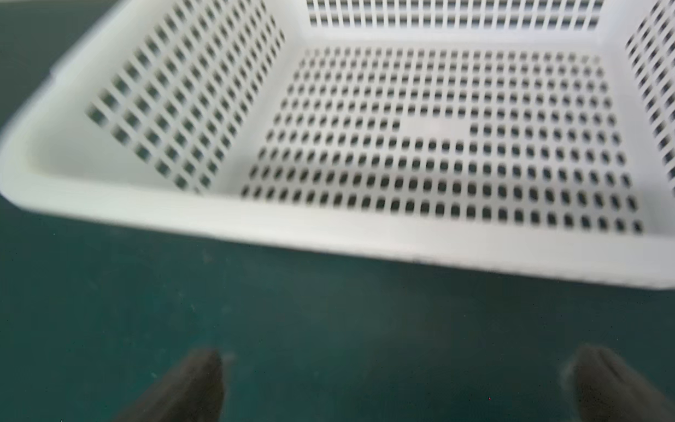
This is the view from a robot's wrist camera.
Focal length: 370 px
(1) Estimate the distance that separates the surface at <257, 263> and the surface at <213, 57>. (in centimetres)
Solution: 14 centimetres.
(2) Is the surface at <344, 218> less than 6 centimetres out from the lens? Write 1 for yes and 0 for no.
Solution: 0
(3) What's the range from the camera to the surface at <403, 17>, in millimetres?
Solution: 311 millimetres.
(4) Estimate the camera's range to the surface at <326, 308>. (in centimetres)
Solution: 23 centimetres.
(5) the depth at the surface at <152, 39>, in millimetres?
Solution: 222 millimetres.
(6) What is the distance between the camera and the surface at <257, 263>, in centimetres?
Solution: 25 centimetres.
